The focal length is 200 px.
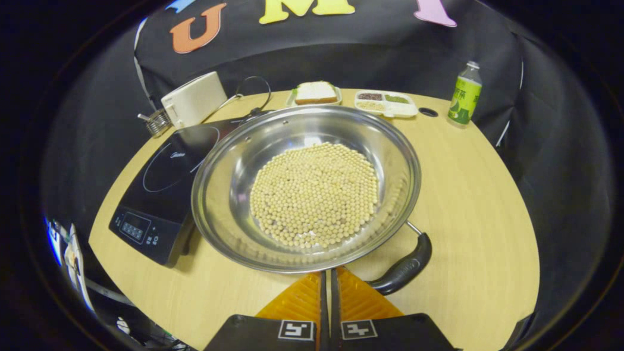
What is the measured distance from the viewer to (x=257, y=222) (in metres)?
0.22

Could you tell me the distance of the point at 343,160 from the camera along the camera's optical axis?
0.26 metres

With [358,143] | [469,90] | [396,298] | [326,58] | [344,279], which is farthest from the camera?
[326,58]

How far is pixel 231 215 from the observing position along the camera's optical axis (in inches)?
8.31

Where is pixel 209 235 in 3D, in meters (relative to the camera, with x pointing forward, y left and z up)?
(0.155, 0.099, -0.062)

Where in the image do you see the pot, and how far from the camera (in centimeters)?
(229,178), 24.4 centimeters

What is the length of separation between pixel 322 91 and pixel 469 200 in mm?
470

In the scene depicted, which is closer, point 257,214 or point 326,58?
point 257,214

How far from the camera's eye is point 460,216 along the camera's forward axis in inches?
8.28

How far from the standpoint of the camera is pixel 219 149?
0.796 feet

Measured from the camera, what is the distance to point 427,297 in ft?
0.47

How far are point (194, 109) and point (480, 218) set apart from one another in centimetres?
75.4

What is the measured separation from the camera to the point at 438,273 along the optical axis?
0.531 ft

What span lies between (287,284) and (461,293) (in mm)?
216

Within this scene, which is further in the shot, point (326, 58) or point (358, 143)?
point (326, 58)

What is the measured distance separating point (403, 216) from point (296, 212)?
0.12 metres

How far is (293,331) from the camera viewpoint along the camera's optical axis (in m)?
0.05

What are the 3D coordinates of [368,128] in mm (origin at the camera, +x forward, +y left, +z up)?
(242, -74, 72)
